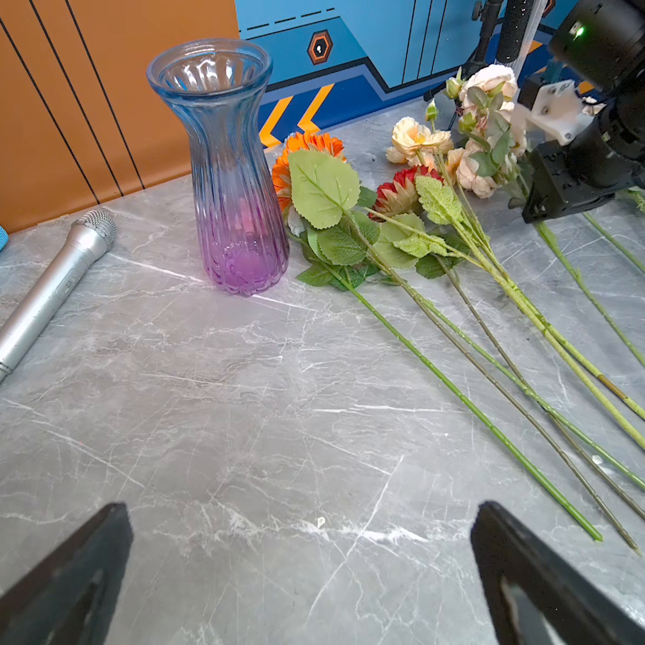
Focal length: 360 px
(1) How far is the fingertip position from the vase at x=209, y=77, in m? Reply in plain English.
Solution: Straight-line range from the fingertips to the vase at x=209, y=77: 0.343 m.
